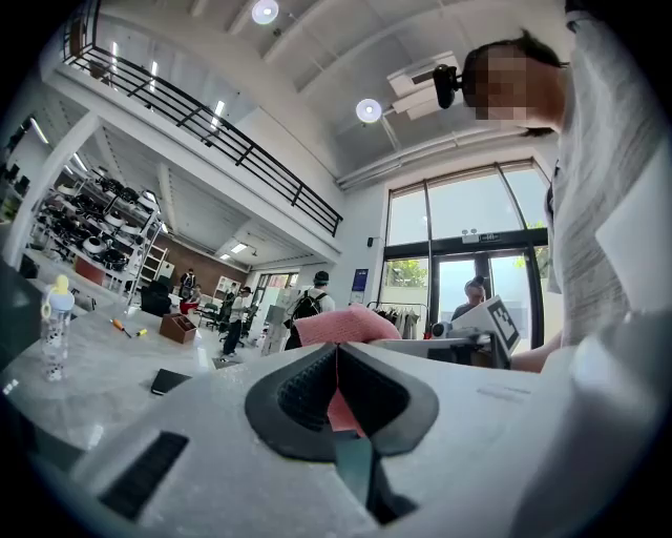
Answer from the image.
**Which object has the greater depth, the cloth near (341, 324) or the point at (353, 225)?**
the point at (353, 225)

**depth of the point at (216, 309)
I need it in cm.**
447.4 cm

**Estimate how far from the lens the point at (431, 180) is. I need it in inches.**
128.0 in

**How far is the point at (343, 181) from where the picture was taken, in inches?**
171.8 in

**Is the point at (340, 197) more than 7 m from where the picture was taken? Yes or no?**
no

